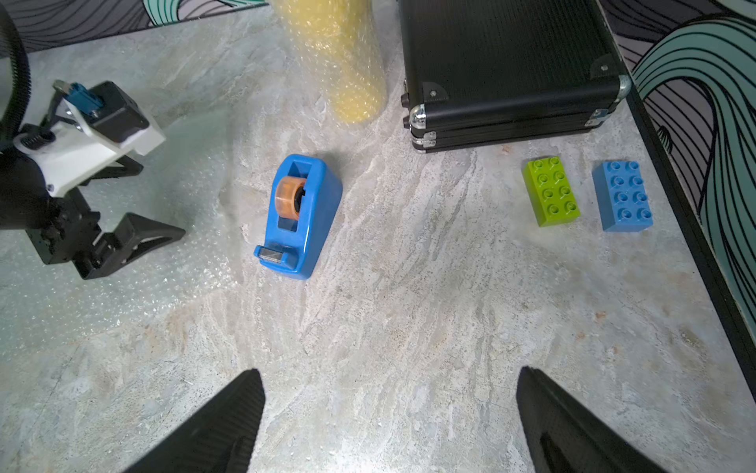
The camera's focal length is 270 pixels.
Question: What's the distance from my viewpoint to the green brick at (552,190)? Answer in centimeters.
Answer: 26.8

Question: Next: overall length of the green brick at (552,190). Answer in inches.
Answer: 2.6

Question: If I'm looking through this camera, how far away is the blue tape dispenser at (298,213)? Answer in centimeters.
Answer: 27.4

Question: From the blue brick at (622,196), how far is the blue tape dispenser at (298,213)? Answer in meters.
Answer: 0.324

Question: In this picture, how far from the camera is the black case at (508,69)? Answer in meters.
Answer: 0.268

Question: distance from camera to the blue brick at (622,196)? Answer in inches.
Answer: 10.2

